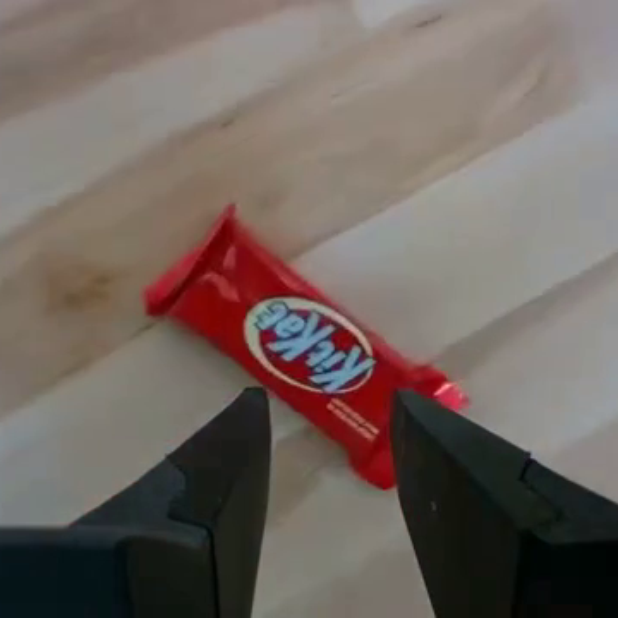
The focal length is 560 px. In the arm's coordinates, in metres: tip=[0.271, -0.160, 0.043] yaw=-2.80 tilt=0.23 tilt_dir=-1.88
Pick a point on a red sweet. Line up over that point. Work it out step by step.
Red sweet: pixel (229, 290)
Going straight down, the gripper lands at: (300, 363)
Gap right in the picture ~ -0.018 m
Gap up in the picture ~ 0.019 m
Picture right, in the arm's axes = (cos(yaw), sin(yaw)) = (cos(-2.80), sin(-2.80)) = (-0.942, -0.335)
Picture up, in the arm's axes = (-sin(yaw), cos(yaw)) = (0.335, -0.942)
Move = gap right * picture right + gap up * picture up = -0.018 * (-0.942, -0.335) + 0.019 * (0.335, -0.942) = (0.023, -0.012) m
Target = tip + move = (0.271, -0.160) + (0.023, -0.012) = (0.294, -0.172) m
Distance to move = sqrt(0.023**2 + (-0.012)**2) = 0.026 m
Lined up before the move (within 0.02 m)? 0.026 >= 0.02, so no
